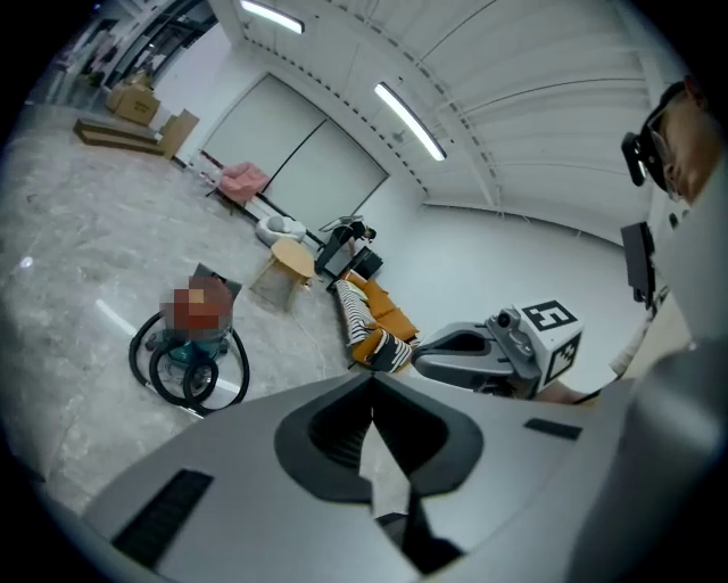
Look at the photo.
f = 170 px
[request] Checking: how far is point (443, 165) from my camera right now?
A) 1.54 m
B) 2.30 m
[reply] B
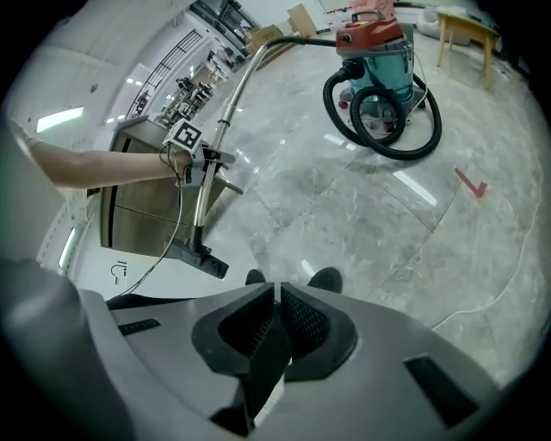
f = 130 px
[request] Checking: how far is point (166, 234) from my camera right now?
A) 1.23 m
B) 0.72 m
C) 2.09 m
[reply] B
